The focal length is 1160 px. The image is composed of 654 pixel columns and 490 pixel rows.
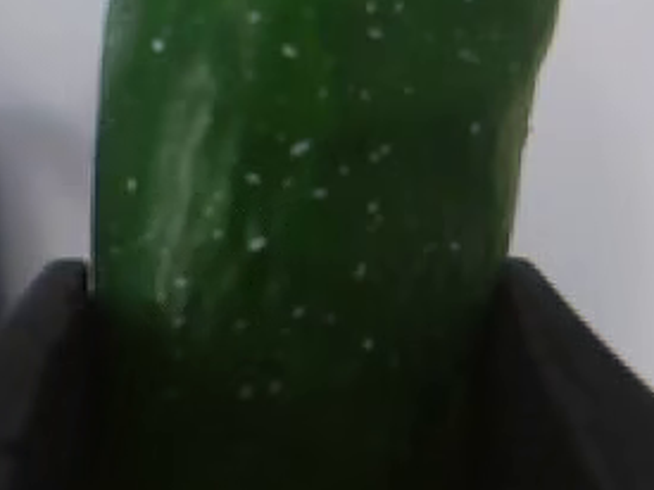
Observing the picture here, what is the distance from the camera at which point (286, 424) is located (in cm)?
10.3

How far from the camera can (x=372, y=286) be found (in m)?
0.101

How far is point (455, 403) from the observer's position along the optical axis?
110mm

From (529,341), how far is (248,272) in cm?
2.4

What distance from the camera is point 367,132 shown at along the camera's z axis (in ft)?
0.318

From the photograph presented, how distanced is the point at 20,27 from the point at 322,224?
0.274 meters

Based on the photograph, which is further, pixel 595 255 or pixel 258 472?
pixel 595 255

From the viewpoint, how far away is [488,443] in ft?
0.360

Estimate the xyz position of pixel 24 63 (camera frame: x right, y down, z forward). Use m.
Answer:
(-0.092, -0.055, 0.348)

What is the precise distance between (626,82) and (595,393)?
0.223 meters

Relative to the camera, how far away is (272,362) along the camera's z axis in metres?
0.101

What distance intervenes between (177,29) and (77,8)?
25.9 centimetres

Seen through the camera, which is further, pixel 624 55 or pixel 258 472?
pixel 624 55

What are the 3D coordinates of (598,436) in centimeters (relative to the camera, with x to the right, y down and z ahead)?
(1.9, 1.3, 8.7)

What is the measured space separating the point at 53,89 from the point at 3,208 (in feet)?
0.129

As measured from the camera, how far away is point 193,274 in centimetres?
10.0

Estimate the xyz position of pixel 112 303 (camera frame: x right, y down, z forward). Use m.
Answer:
(-0.019, 0.005, 0.106)

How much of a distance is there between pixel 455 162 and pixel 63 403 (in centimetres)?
3.8

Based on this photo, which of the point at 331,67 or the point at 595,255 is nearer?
the point at 331,67

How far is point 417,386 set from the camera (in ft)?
0.348

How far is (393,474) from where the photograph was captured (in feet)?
0.354
